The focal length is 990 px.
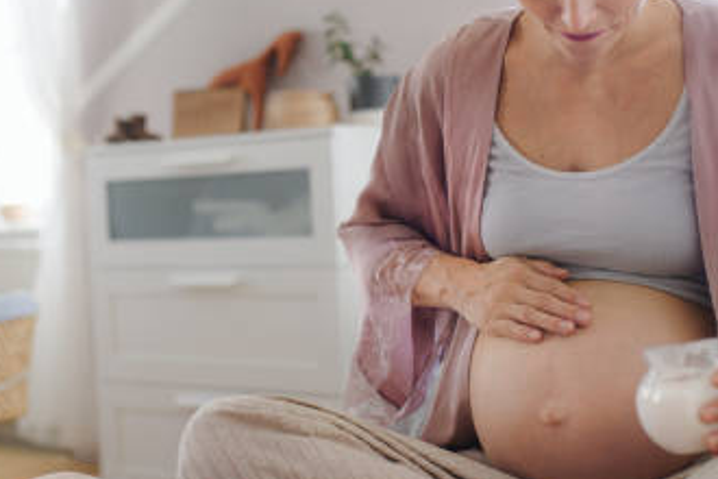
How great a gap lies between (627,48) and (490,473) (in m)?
0.56

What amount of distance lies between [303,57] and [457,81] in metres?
1.66

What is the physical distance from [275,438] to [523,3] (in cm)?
59

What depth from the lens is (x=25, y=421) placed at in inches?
136

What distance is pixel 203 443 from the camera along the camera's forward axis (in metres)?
1.12

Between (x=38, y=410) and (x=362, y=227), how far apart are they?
2278 mm

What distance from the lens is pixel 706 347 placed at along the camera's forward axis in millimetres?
895

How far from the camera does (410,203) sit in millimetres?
1447

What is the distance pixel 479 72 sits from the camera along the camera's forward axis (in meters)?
1.35

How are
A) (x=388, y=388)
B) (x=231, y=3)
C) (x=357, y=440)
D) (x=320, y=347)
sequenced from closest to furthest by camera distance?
(x=357, y=440), (x=388, y=388), (x=320, y=347), (x=231, y=3)

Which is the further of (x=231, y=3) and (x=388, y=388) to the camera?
(x=231, y=3)

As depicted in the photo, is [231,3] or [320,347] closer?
[320,347]

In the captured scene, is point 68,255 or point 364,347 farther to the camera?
point 68,255

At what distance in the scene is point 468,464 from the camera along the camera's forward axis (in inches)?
44.6

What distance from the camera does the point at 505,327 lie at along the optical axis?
1157 millimetres

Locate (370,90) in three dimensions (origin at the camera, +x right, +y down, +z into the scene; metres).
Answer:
(0.03, -0.39, 2.60)

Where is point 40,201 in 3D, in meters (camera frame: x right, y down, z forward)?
(-1.24, -0.15, 3.82)

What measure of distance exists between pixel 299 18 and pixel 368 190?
1647mm

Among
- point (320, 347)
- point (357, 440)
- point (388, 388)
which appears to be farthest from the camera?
point (320, 347)

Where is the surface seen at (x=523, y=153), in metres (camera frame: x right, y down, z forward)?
(0.21, -0.11, 1.29)

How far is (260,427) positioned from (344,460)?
11 cm

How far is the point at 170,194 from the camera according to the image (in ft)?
8.64

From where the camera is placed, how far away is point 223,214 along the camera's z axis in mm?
2547
